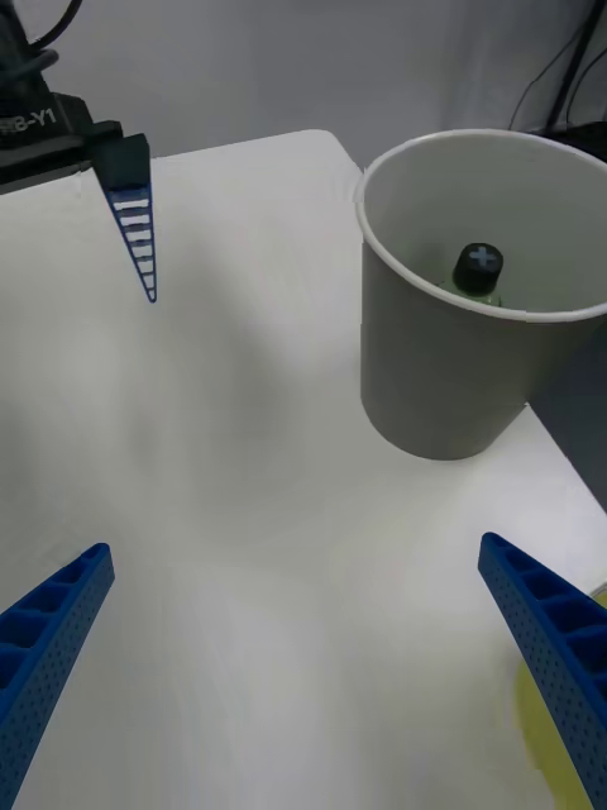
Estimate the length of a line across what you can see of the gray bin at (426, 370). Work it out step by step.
True size ≈ 27.7 cm
Edges: (481, 130), (481, 449)
Apparent size = 449 − 130 = 319 px
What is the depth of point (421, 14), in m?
1.548
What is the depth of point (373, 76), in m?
1.658
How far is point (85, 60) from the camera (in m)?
1.336
